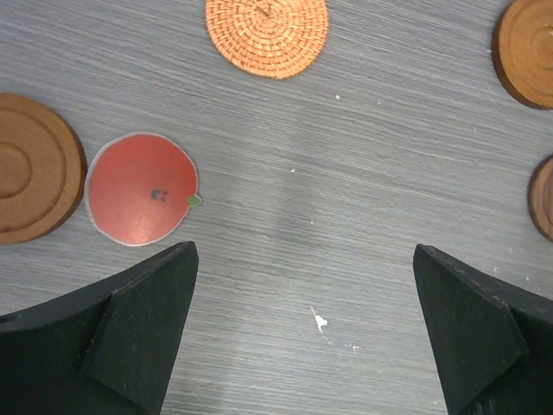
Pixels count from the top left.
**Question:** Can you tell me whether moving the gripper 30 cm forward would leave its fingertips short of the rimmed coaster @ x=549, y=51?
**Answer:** No.

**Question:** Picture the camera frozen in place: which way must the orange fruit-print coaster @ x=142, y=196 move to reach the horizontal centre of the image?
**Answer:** Right.

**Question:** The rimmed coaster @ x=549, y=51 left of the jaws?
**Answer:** No.

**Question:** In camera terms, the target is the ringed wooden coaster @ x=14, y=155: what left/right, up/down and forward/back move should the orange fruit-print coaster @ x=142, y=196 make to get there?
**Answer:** 8.5 cm left, 3.0 cm up and 2.0 cm back.

